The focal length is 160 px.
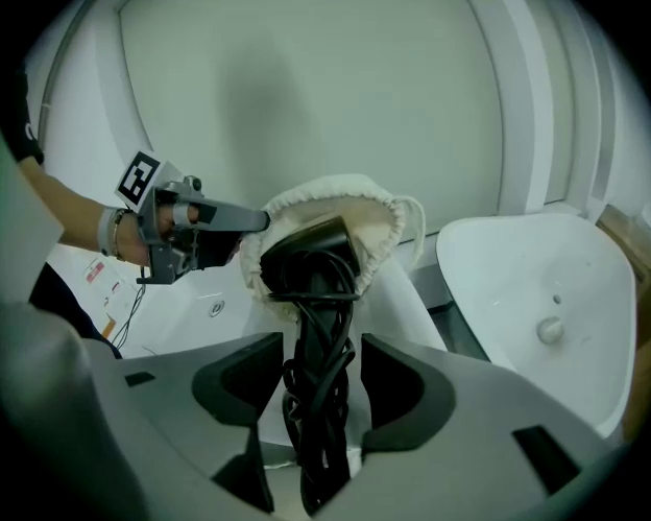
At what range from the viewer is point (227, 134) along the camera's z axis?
423 millimetres

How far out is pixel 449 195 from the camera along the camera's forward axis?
1.838ft

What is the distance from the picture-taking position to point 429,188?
0.548 m

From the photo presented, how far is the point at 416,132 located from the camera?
1.382ft

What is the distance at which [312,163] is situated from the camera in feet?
1.663

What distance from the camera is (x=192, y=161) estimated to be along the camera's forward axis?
0.465 meters

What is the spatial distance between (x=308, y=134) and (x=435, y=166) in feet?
1.636

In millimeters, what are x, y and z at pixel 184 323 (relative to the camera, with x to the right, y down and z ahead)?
(-541, 243, 461)

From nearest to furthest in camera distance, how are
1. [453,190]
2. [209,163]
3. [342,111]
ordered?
[342,111]
[209,163]
[453,190]

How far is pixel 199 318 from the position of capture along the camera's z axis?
0.462 metres

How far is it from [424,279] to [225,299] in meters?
0.709

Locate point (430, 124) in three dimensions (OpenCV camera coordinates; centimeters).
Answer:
(38.1, -49.0, 39.8)

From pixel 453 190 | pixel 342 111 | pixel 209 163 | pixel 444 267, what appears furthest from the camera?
pixel 453 190

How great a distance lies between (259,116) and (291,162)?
202 millimetres

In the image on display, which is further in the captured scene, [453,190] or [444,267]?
[453,190]

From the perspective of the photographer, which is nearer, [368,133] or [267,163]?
[368,133]

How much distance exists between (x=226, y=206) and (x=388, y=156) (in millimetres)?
570

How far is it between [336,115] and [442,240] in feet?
1.661

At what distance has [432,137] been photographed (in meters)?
0.425

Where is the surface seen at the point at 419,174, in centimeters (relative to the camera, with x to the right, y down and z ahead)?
(37.1, -33.4, 51.8)

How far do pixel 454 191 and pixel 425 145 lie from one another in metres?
0.253

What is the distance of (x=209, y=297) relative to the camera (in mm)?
519

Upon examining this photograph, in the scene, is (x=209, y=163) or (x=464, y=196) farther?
(x=464, y=196)
